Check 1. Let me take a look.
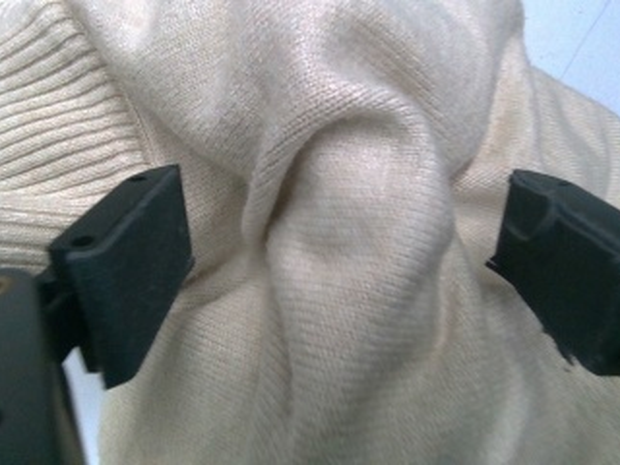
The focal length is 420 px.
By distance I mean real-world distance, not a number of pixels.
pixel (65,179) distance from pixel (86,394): 0.097 m.
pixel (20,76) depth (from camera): 0.109 m.
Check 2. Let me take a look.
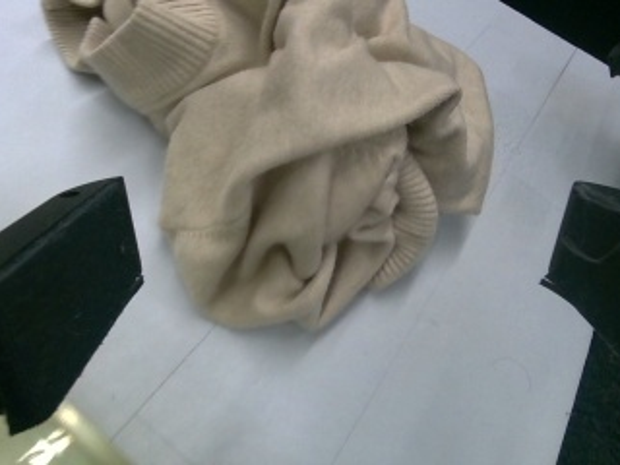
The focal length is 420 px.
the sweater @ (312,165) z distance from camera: 0.184 m.
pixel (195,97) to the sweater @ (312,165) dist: 0.091 m.
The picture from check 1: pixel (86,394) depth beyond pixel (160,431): 0.055 m.
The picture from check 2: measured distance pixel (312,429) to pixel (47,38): 0.321 m.
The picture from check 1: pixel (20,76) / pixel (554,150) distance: 0.157 m.
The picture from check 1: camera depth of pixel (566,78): 0.251 m.
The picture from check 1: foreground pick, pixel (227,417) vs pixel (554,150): Pixel (227,417).
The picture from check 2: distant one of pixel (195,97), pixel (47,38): Pixel (47,38).
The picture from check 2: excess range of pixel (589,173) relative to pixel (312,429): 0.158 m.
